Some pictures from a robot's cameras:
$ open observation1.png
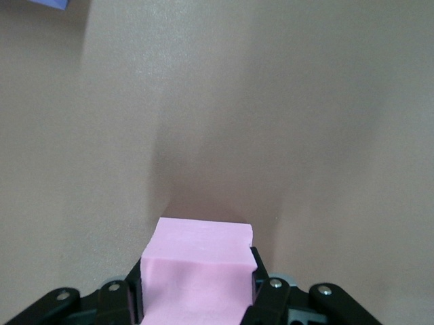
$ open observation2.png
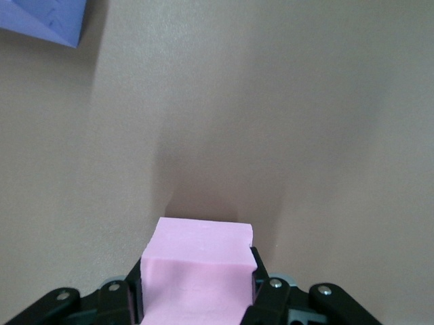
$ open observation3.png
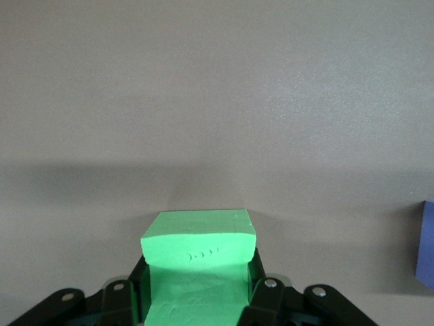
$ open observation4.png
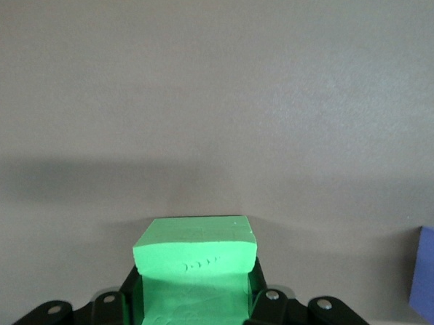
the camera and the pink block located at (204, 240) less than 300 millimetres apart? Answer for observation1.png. yes
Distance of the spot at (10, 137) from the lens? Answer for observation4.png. 196 millimetres
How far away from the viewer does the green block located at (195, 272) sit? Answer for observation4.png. 131 millimetres
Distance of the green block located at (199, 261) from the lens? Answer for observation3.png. 132 millimetres
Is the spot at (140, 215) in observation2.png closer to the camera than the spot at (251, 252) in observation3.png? no
